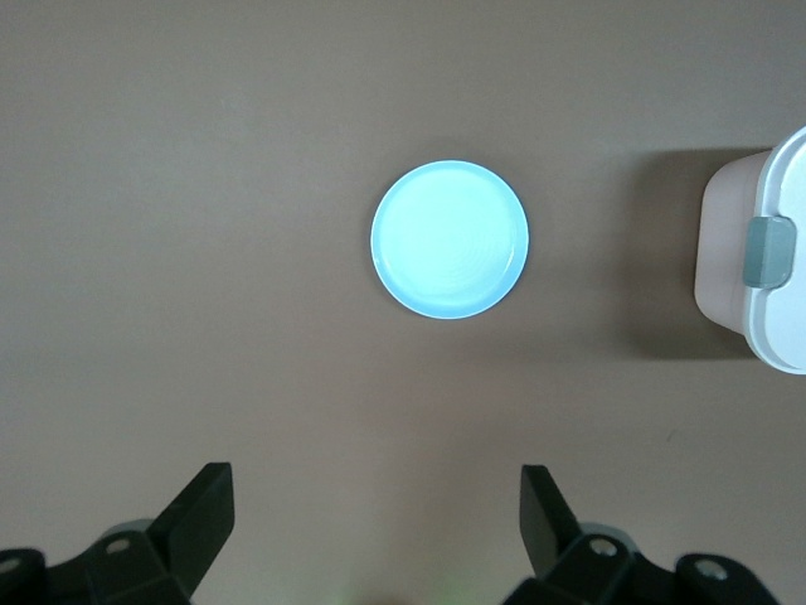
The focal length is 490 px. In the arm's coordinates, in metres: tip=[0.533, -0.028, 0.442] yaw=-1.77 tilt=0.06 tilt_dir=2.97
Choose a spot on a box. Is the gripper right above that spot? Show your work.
Box: pixel (761, 266)
Going straight down, the gripper lands at: (398, 304)
Error right in the image: about 0.336 m
Error up in the image: about 0.053 m
Image right, in the arm's axes = (cos(yaw), sin(yaw)) = (cos(-1.77), sin(-1.77)) = (-0.198, -0.980)
Image up, in the arm's axes = (-sin(yaw), cos(yaw)) = (0.980, -0.198)
Move = error right * image right + error up * image up = 0.336 * (-0.198, -0.980) + 0.053 * (0.980, -0.198) = (-0.015, -0.340) m
New position = tip + move = (0.533, -0.028) + (-0.015, -0.340) = (0.518, -0.368) m
Length of the move = sqrt((-0.015)^2 + (-0.340)^2) = 0.340 m
Lined up (within 0.02 m)? 0.340 >= 0.02, so no
